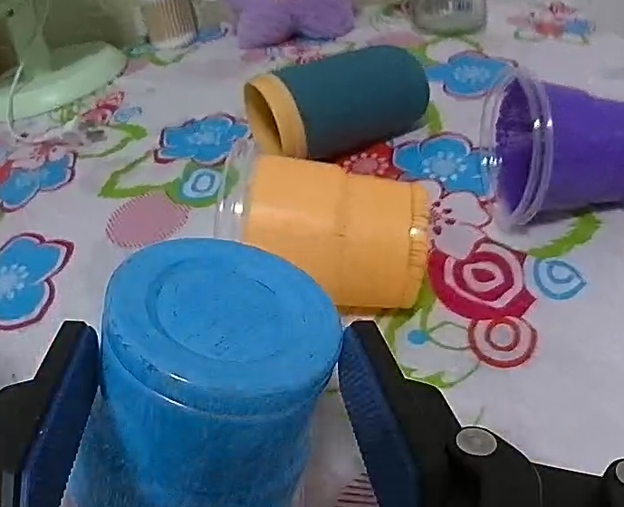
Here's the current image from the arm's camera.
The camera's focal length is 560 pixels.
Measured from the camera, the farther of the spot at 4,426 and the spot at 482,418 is the spot at 482,418.
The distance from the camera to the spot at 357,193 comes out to 8.4 inches.
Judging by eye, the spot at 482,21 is 19.0 inches from the camera.
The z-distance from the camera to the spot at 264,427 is 4.2 inches.
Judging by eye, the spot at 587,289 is 9.2 inches from the camera.
